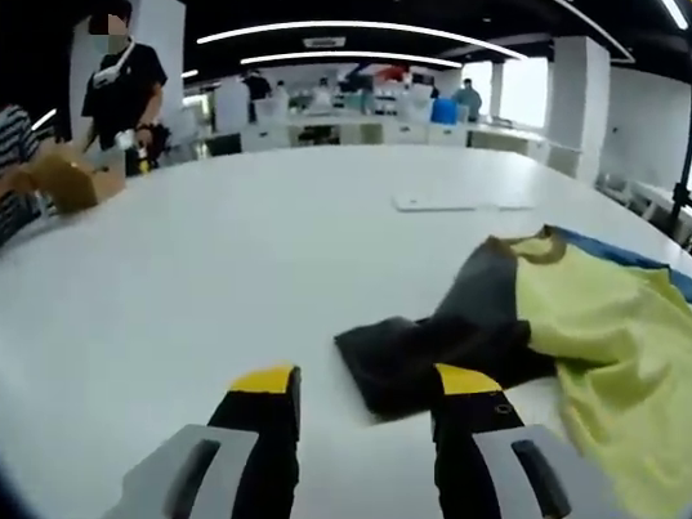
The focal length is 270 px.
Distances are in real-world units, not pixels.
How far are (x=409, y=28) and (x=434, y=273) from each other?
18.073 feet

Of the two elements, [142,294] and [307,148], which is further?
[307,148]

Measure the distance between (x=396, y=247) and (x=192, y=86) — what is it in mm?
6531

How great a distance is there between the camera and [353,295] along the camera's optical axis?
23.4 centimetres

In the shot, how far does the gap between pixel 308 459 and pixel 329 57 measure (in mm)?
6839

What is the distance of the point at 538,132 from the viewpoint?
3629 mm

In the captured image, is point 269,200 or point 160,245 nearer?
point 160,245

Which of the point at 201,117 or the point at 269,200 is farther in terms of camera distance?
the point at 201,117

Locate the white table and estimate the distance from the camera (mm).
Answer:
[197, 273], 265 mm

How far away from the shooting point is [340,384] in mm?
160

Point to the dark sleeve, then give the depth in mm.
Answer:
(428, 349), 154 mm

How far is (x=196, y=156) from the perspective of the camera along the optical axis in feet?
7.412

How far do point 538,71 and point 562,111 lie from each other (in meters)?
1.333

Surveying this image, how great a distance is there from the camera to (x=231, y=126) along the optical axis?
191.3cm

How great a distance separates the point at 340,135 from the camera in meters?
4.501

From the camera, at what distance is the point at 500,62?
404.1cm

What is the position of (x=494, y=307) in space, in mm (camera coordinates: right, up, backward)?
(117, -39, -192)

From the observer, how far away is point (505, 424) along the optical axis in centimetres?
5.9

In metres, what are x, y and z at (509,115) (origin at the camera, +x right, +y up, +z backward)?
(3.324, 2.966, -4.307)
